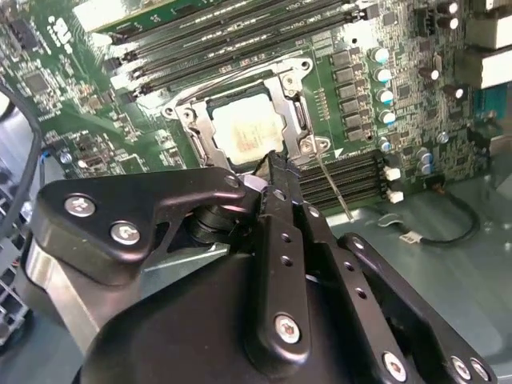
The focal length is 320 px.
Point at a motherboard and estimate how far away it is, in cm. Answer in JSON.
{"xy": [138, 86], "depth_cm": 20.2}
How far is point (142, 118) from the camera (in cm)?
21.6
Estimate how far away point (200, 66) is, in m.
0.196
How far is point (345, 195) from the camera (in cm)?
24.6
